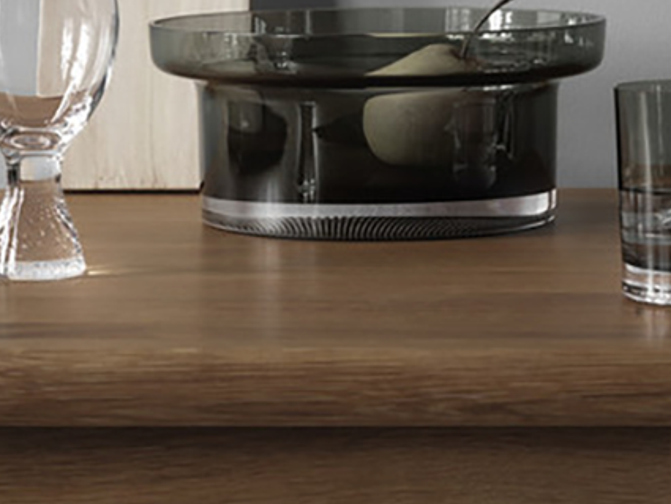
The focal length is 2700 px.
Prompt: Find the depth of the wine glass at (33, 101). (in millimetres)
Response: Depth: 1275 mm.

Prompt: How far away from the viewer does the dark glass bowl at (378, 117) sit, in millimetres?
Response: Around 1335 mm.

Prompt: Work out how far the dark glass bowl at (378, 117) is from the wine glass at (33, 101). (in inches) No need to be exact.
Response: That's roughly 7 in.

